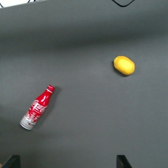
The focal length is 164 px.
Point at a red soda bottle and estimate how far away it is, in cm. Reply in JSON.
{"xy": [37, 107], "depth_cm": 61.2}
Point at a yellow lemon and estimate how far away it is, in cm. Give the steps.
Pixel: (123, 65)
Endpoints: (114, 59), (133, 71)
Size in pixels = √((133 − 114)² + (71 − 59)²) = 22 px
Physical size ≈ 8.4 cm
Distance = focal length × physical size / size in pixels = 164 × 8.4 / 22 = 62.6 cm
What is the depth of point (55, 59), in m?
0.643
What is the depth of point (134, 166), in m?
0.640
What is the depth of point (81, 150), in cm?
65.3
